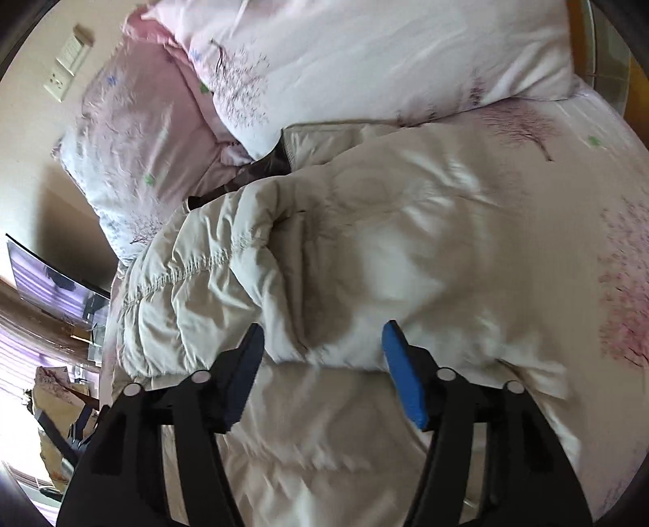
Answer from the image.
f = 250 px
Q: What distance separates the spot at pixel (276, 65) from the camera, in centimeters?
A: roughly 19.7 centimeters
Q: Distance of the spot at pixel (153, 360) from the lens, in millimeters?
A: roughly 201 millimeters
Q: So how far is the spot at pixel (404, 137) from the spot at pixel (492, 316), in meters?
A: roughly 0.146 meters
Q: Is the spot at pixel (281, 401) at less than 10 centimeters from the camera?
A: no
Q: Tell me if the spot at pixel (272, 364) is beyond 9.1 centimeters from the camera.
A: yes
